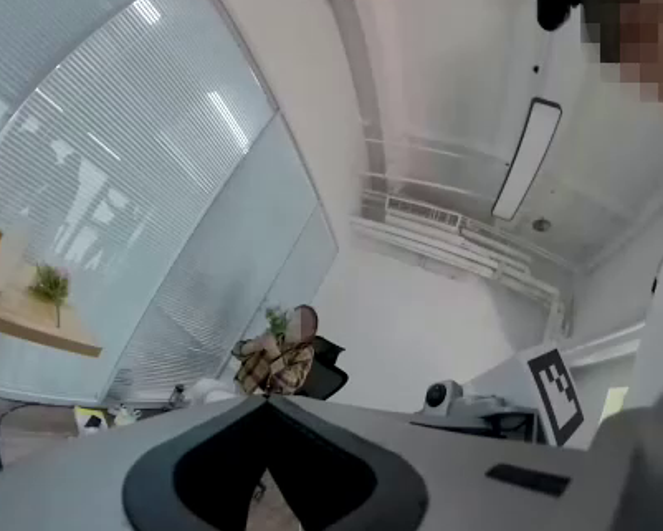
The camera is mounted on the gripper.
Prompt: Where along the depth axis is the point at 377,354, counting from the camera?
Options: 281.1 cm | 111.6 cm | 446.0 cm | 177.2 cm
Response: 281.1 cm

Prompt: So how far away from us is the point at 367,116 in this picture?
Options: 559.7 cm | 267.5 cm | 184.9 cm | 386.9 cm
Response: 267.5 cm

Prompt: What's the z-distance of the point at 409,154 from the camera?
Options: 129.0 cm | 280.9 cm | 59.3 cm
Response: 280.9 cm

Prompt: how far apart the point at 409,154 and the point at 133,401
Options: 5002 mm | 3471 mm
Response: 3471 mm

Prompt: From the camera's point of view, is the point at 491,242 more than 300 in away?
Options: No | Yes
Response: No

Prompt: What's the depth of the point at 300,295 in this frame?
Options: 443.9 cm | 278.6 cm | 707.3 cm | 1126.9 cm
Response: 278.6 cm

